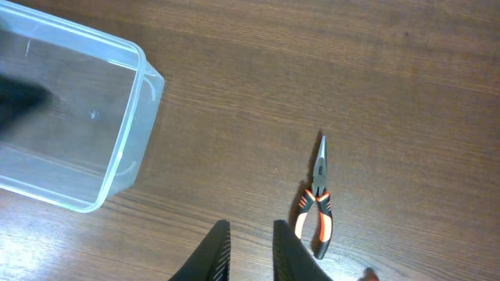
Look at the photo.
How far ahead of the fingertips is the pliers, measured along the gripper's pointing direction? -> Approx. 21.2 centimetres.
Which way is the pliers from the fingertips, left or right, and how far? -> That's 9.3 centimetres right.
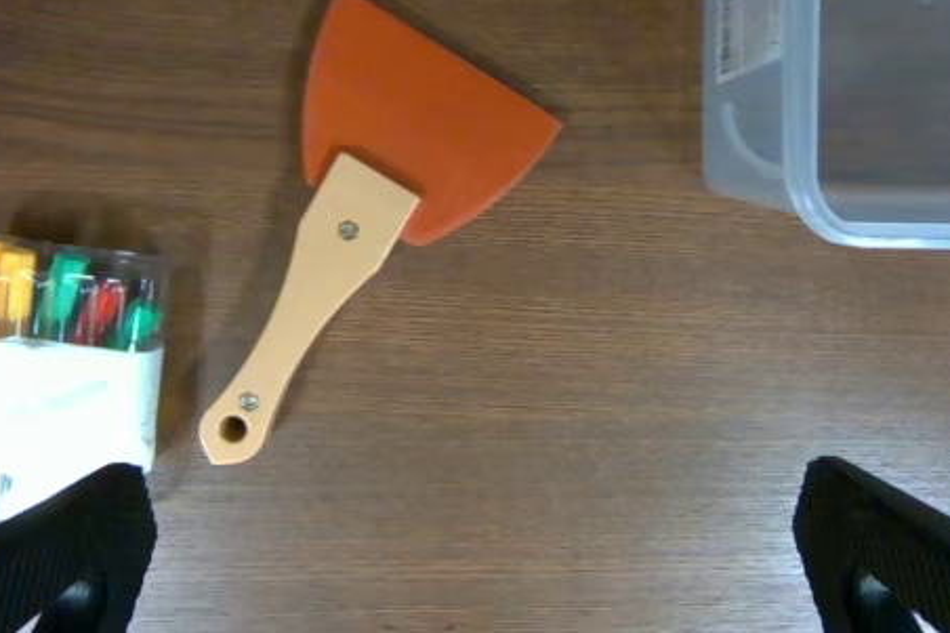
How far ahead of the fingertips is the orange-bladed scraper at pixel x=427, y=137, measured along the gripper's pointing direction? -> Approx. 17.9 centimetres.
Which way is the orange-bladed scraper from the fingertips, left or right, and how far? -> That's 1.9 centimetres left.
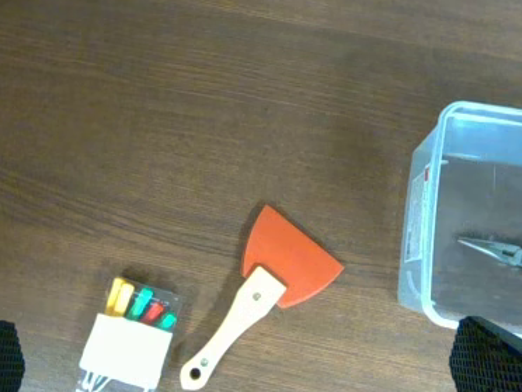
How far ahead of the fingertips is the orange-bladed scraper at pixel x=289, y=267, measured along the gripper's pointing direction? -> Approx. 28.8 centimetres.
Which way is the orange-bladed scraper from the fingertips, left or right, and how far? -> That's 4.8 centimetres right.
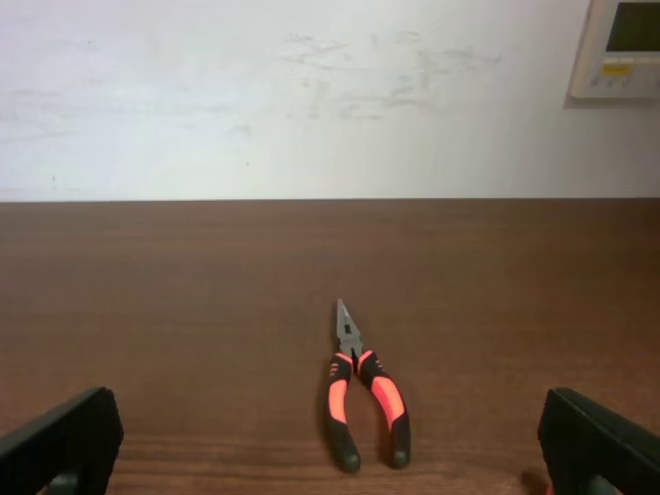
How far ahead of the fingertips is the pliers, measured along the gripper's pointing direction? -> Approx. 19.3 centimetres.
Which way is the pliers from the fingertips, left or right, and how far? -> That's 2.4 centimetres right.
